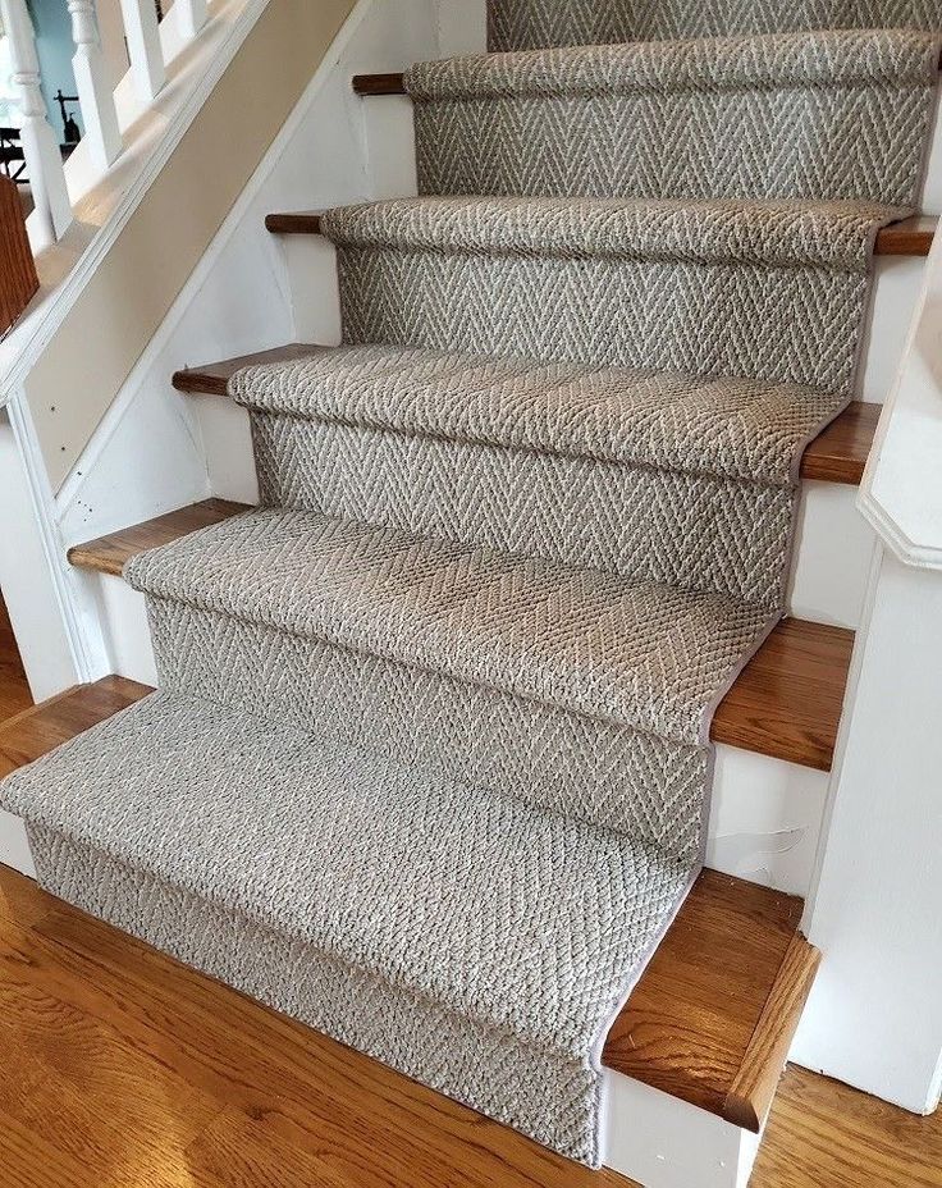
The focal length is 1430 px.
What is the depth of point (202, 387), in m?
2.267
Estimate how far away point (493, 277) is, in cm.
223.8
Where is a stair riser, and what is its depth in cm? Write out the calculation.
Location: (742, 780)
Edges: (115, 671), (819, 825)
Span in the image = sqrt((819 - 115)^2 + (825 - 671)^2) = 721 px
True span: about 88.0 cm
Distance = focal length * true span / span in the image = 1430 * 88.0 / 721 = 174.5 cm
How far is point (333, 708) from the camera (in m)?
2.017
